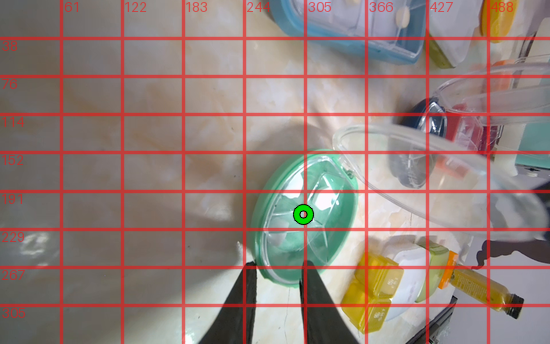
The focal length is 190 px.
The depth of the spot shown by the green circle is 10.8 cm.
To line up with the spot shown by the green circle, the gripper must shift right.
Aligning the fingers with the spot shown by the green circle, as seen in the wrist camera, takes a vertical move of 1.7 cm up.
